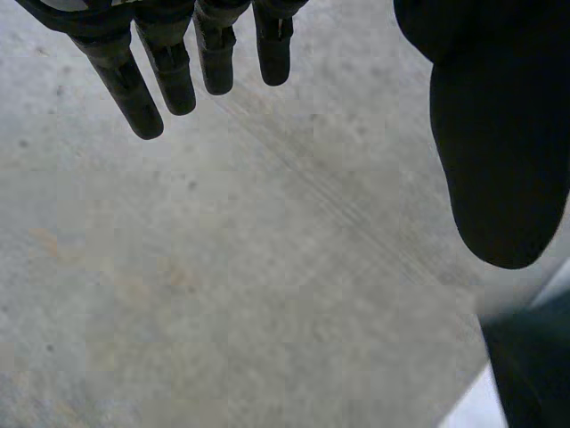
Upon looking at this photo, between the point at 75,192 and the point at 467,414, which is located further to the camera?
the point at 75,192

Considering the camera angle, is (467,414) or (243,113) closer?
(467,414)

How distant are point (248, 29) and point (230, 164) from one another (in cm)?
24.2

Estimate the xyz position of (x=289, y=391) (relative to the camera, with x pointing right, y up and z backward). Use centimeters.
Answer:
(0.4, -24.2, -48.2)

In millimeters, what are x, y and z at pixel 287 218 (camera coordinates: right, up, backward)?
(2, -3, -528)

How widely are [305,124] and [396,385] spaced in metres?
0.41

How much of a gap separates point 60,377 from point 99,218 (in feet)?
0.76

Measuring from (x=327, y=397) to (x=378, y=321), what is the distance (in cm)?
12.5

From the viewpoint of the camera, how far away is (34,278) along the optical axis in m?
0.52

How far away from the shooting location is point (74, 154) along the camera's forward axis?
1.817 feet

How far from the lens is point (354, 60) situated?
57.6 cm

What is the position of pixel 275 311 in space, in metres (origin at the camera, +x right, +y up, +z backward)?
(-0.015, -0.136, -0.502)

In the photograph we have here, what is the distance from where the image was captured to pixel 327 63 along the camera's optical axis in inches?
22.66

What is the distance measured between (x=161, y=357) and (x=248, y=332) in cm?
12.9

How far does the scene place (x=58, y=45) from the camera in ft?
1.94

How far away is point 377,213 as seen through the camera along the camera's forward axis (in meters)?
0.53

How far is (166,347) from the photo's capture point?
0.50 meters

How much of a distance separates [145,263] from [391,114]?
0.44 m

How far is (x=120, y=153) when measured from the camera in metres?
0.55

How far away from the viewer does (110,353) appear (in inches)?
19.53

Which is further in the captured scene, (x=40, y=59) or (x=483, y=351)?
(x=40, y=59)
